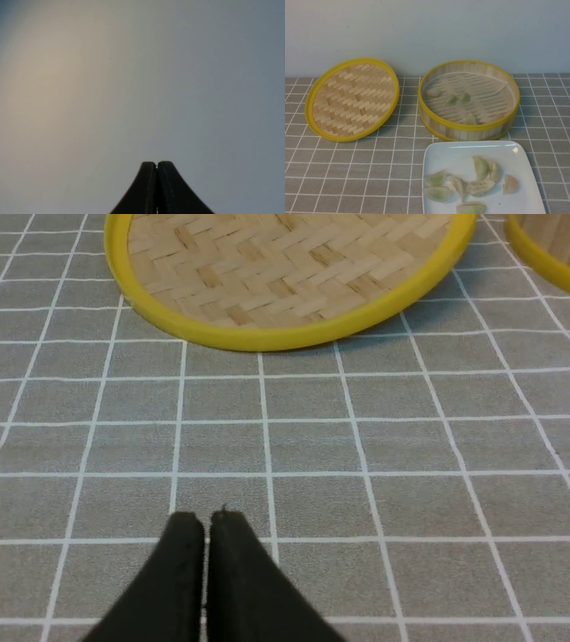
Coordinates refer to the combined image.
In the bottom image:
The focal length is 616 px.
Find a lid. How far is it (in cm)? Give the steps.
Location: (294, 246)
Edge pixels: (105, 251), (463, 251)
Size in the image = 463 − 105 = 358 px
Physical size ≈ 23.6 cm
Depth = focal length × physical size ÷ size in the image = 616 × 23.6 ÷ 358 = 40.6 cm
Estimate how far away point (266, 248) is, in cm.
43.1
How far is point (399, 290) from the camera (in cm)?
36.9
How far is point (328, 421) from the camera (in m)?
0.33
